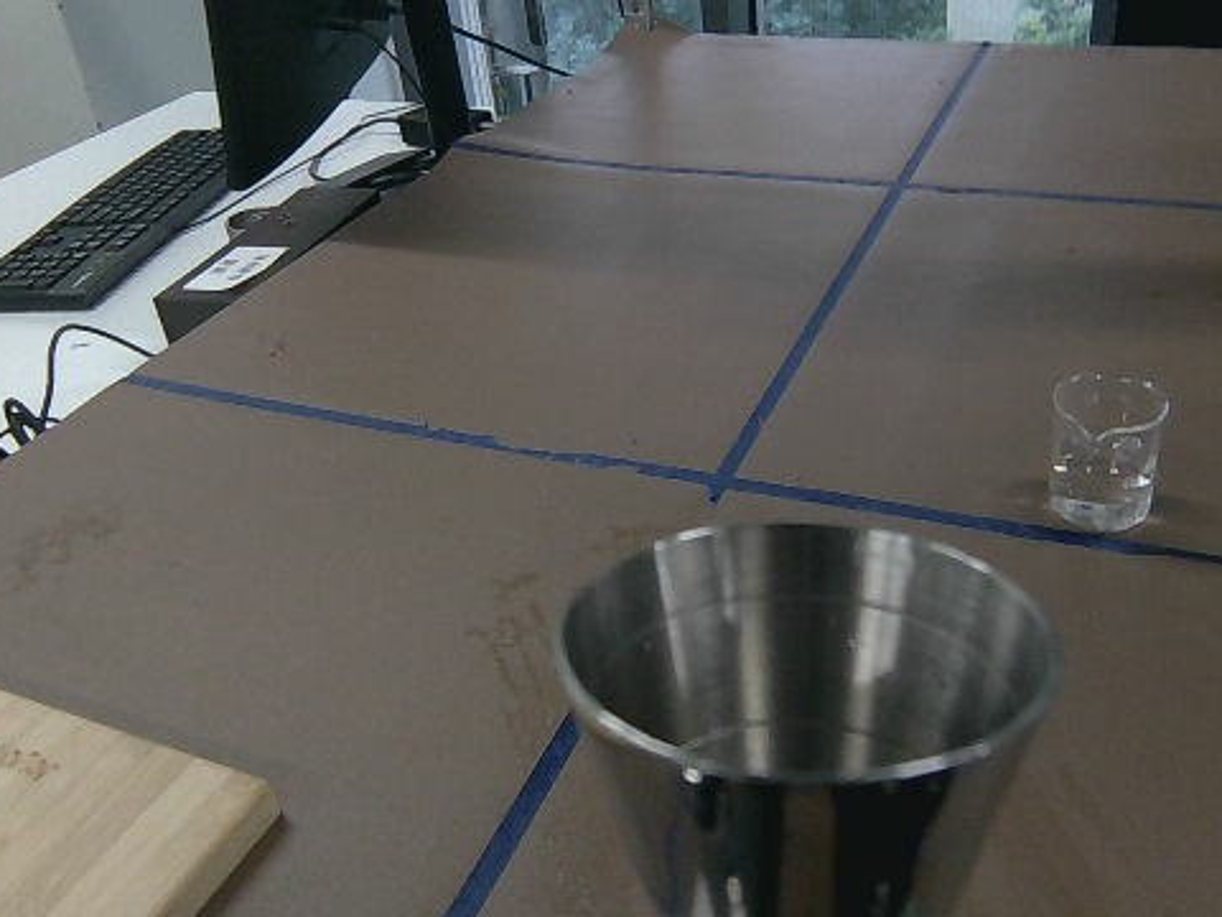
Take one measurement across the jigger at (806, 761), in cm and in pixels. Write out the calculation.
Actual size ≈ 7.7 cm
Edges: (594, 761), (1017, 761)
Size in pixels = 1017 − 594 = 423 px
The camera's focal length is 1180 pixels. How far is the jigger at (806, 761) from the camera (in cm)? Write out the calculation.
Distance = focal length × actual size ÷ size in pixels = 1180 × 7.7 ÷ 423 = 21.5 cm
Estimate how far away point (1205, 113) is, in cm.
99.2
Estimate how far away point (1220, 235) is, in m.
0.79
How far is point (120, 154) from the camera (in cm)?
143.8
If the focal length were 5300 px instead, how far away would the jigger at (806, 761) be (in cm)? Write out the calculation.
Distance = focal length × actual size ÷ size in pixels = 5300 × 7.7 ÷ 423 = 96.5 cm
